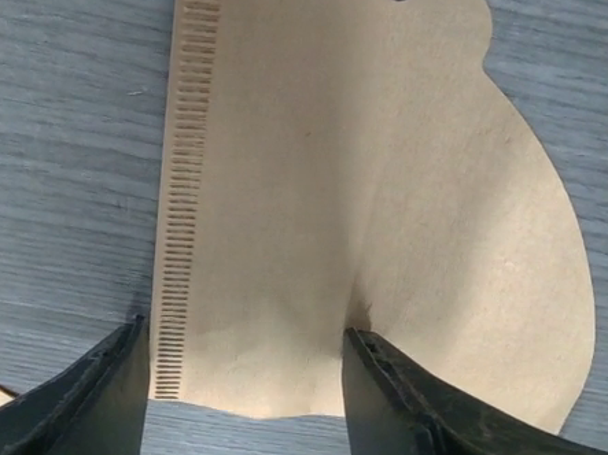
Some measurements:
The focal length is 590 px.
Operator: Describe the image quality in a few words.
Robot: Evenly lit but slightly soft
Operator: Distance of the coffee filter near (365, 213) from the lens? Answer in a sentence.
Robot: The coffee filter near (365, 213) sits about 131 millimeters away.
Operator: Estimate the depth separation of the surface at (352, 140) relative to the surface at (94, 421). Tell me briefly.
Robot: Roughly 35 millimeters farther from the camera.
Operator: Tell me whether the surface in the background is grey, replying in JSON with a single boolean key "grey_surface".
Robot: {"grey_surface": true}
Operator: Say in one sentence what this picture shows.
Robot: A brown paper coffee filter with a crimped edge lies on a grey wood-grain surface, with two dark gripper fingers at the bottom of the view.
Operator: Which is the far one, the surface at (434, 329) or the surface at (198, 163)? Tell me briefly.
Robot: the surface at (434, 329)
